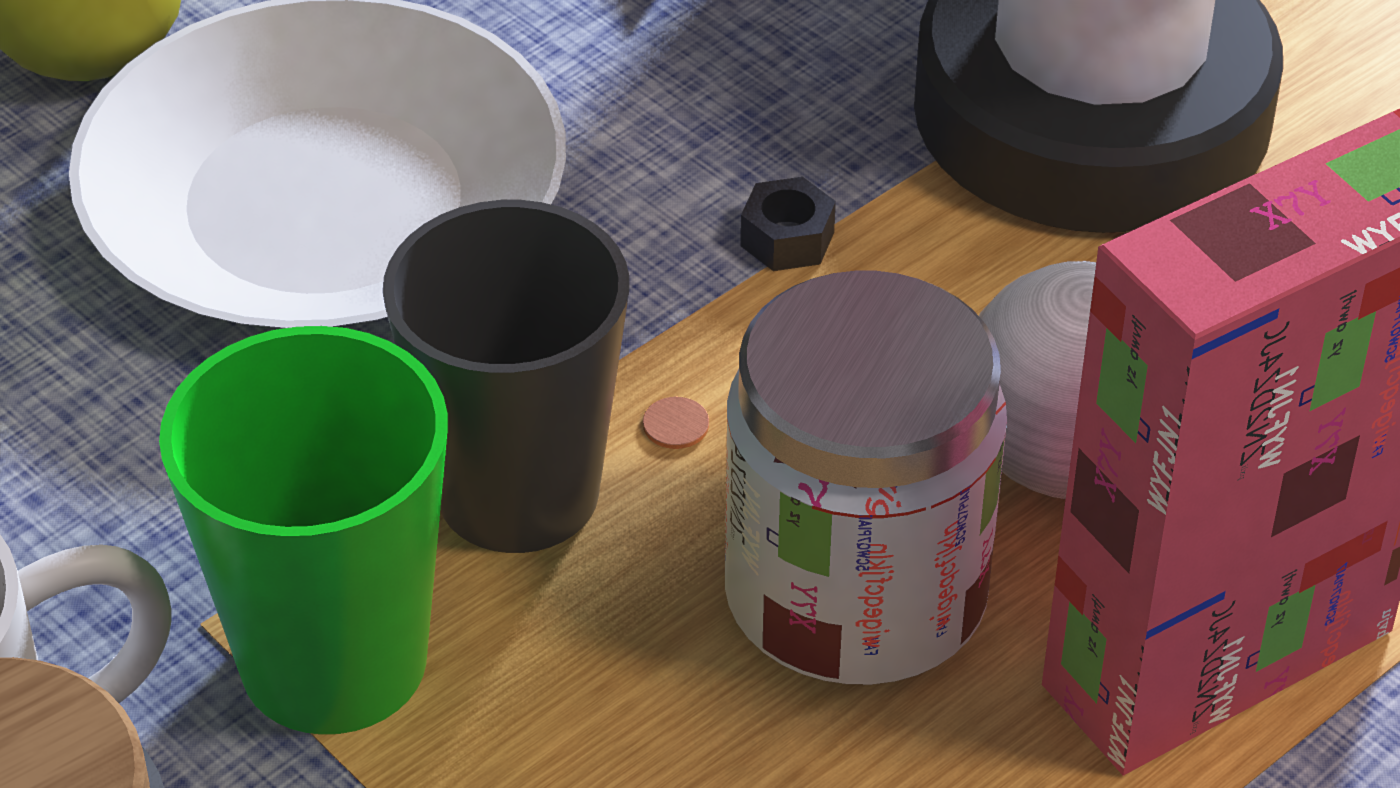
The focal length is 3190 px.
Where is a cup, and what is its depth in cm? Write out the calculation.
Position in the image: (514, 314)
Opposite edges: (483, 202), (573, 534)
Apparent size = √((573 - 483)² + (534 - 202)²) = 344 px
Physical size ≈ 9.7 cm
Depth = focal length · physical size / apparent size = 3190 · 9.7 / 344 = 90.0 cm
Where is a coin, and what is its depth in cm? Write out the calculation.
Position in the image: (676, 422)
Opposite edges: (643, 423), (708, 423)
Apparent size = 708 - 643 = 65 px
Physical size ≈ 1.9 cm
Depth = focal length · physical size / apparent size = 3190 · 1.9 / 65 = 93.2 cm
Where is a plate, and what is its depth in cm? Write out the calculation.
Position in the image: (305, 153)
Opposite edges: (70, 164), (564, 164)
Apparent size = 564 - 70 = 494 px
Physical size ≈ 15.0 cm
Depth = focal length · physical size / apparent size = 3190 · 15.0 / 494 = 96.9 cm
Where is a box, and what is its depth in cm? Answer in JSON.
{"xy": [1234, 451], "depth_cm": 76.2}
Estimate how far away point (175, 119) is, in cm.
100.1
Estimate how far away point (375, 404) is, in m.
0.831
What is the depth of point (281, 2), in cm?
102.3
